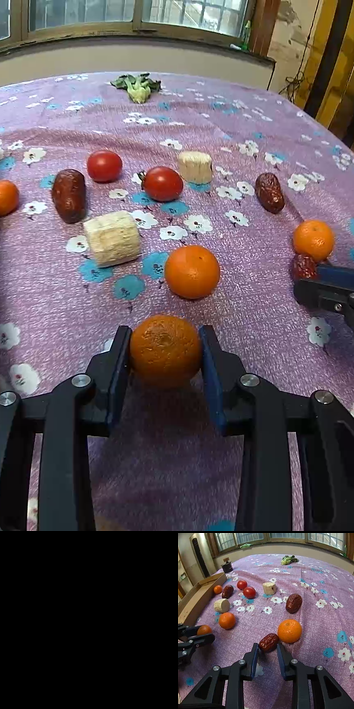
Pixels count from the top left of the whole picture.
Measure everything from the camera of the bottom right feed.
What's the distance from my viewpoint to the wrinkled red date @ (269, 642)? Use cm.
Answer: Maybe 11.9 cm.
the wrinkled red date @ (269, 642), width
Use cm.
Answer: That'd be about 3.2 cm.
